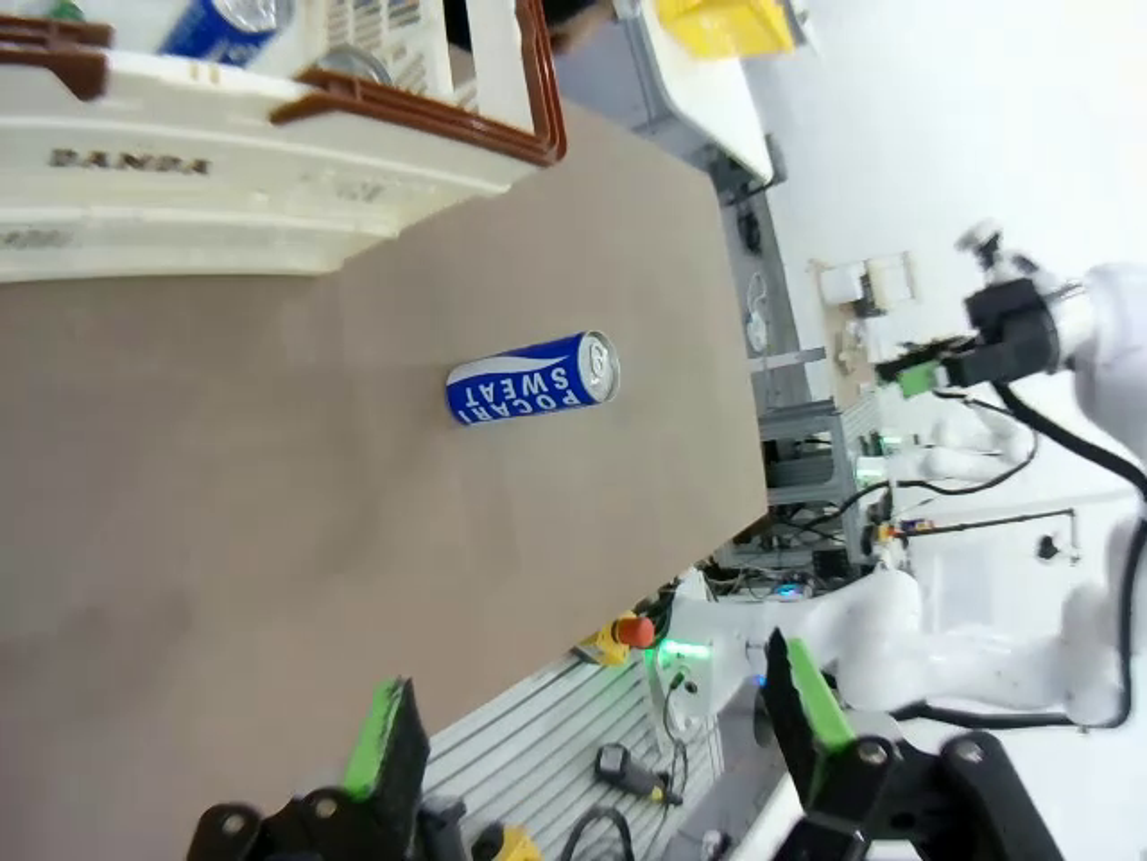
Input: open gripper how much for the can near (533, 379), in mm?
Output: 48mm
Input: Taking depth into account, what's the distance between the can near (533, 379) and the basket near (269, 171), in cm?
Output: 24.3cm
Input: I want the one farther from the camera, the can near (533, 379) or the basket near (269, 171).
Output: the can
